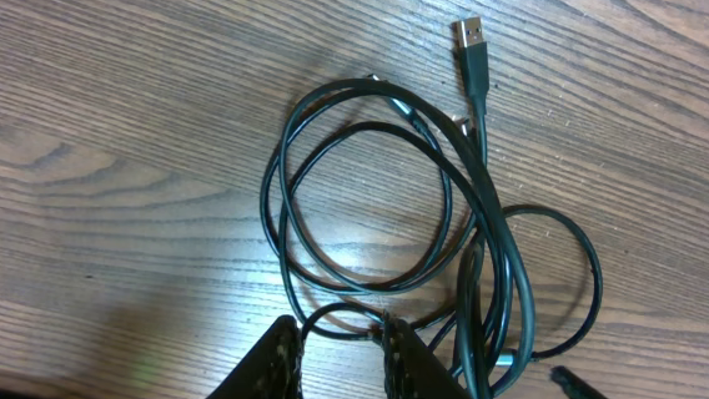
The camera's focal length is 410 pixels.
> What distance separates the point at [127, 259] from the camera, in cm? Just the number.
25.1
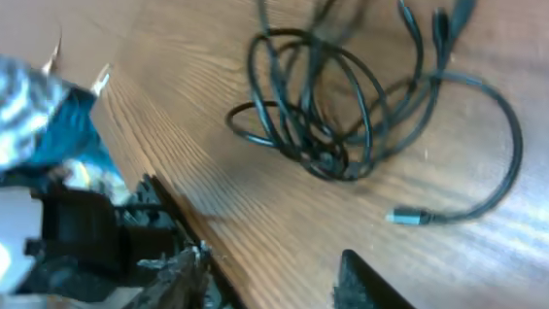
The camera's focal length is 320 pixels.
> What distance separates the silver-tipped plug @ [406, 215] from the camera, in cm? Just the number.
23.4
